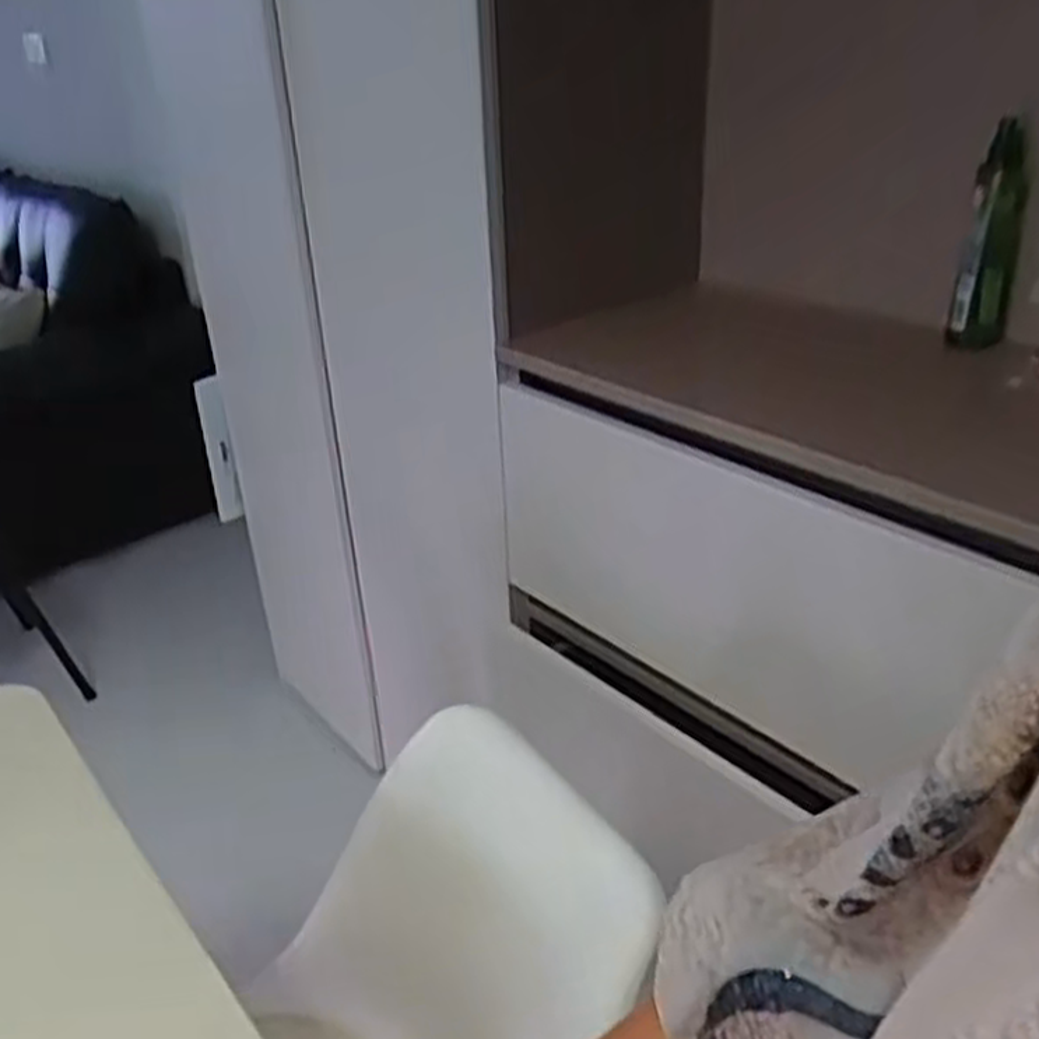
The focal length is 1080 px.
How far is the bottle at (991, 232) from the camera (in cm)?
99.5
